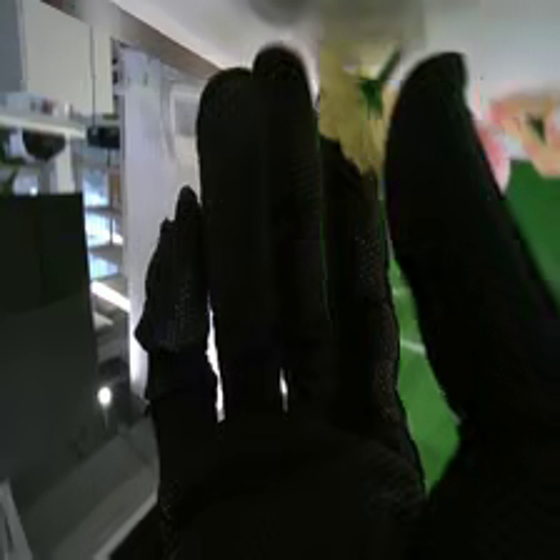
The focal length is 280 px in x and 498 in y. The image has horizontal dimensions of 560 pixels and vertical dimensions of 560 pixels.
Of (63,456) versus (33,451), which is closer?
(33,451)

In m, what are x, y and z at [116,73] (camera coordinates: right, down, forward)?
(-1.706, -1.177, 2.868)

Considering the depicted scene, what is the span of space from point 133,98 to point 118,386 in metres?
2.055

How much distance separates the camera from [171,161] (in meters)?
2.674

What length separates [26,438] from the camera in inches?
26.32

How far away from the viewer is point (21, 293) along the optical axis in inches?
25.05

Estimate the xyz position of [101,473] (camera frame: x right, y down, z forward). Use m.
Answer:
(-1.824, 1.107, 2.812)

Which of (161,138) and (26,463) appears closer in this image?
(26,463)

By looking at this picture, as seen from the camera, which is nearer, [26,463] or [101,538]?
[26,463]

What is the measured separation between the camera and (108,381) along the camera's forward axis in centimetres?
367.2

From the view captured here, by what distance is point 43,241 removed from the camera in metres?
0.667

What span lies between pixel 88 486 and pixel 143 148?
193.5 cm

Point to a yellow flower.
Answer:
(353, 118)

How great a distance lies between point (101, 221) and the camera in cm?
408.2

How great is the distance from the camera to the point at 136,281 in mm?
3056

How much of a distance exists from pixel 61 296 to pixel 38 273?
0.059 metres

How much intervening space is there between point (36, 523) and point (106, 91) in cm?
223.4

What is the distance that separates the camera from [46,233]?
67.0cm
